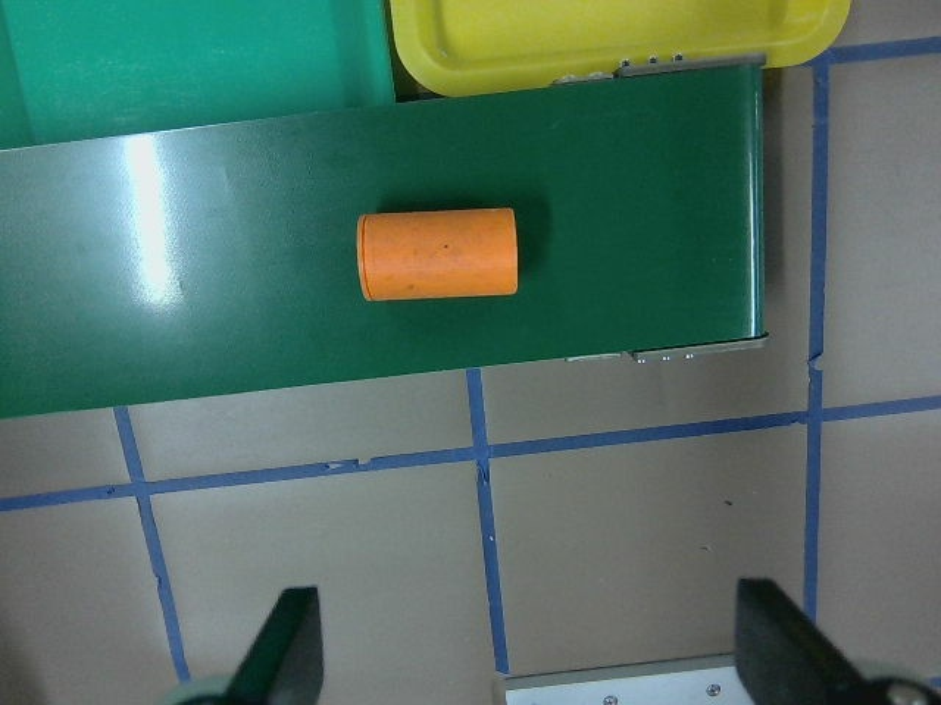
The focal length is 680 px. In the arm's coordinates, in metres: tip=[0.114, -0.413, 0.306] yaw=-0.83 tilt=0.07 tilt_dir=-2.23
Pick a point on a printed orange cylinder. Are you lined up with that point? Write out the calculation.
Printed orange cylinder: pixel (433, 253)
Going straight down, the gripper lands at: (485, 353)
Gap right in the picture ≈ -0.029 m
Gap up in the picture ≈ 0.074 m
Picture right, in the arm's axes = (cos(yaw), sin(yaw)) = (cos(-0.83), sin(-0.83)) = (0.675, -0.738)
Picture up, in the arm's axes = (-sin(yaw), cos(yaw)) = (0.738, 0.675)
Move = gap right × picture right + gap up × picture up = -0.029 × (0.675, -0.738) + 0.074 × (0.738, 0.675) = (0.035, 0.071) m
Goal = tip + move = (0.114, -0.413) + (0.035, 0.071) = (0.149, -0.342) m
Distance to move = √(0.035² + 0.071²) = 0.079 m
Lined up (within 0.02 m)? 0.079 ≥ 0.02, so no
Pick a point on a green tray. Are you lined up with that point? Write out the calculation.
Green tray: pixel (90, 66)
Going straight down, the gripper lands at: (485, 353)
Gap right in the picture ≈ -0.240 m
Gap up in the picture ≈ 0.190 m
Picture right, in the arm's axes = (cos(yaw), sin(yaw)) = (cos(-0.83), sin(-0.83)) = (0.675, -0.738)
Picture up, in the arm's axes = (-sin(yaw), cos(yaw)) = (0.738, 0.675)
Move = gap right × picture right + gap up × picture up = -0.240 × (0.675, -0.738) + 0.190 × (0.738, 0.675) = (-0.022, 0.305) m
Goal = tip + move = (0.114, -0.413) + (-0.022, 0.305) = (0.092, -0.108) m
Distance to move = √((-0.022)² + 0.305²) = 0.306 m
Lined up (within 0.02 m)? 0.306 ≥ 0.02, so no
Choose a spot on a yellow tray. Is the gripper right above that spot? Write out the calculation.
Yellow tray: pixel (465, 47)
Going straight down, the gripper lands at: (485, 353)
Gap right in the picture ≈ -0.009 m
Gap up in the picture ≈ 0.195 m
Picture right, in the arm's axes = (cos(yaw), sin(yaw)) = (cos(-0.83), sin(-0.83)) = (0.675, -0.738)
Picture up, in the arm's axes = (-sin(yaw), cos(yaw)) = (0.738, 0.675)
Move = gap right × picture right + gap up × picture up = -0.009 × (0.675, -0.738) + 0.195 × (0.738, 0.675) = (0.138, 0.138) m
Goal = tip + move = (0.114, -0.413) + (0.138, 0.138) = (0.252, -0.275) m
Distance to move = √(0.138² + 0.138²) = 0.195 m
Lined up (within 0.02 m)? 0.195 ≥ 0.02, so no
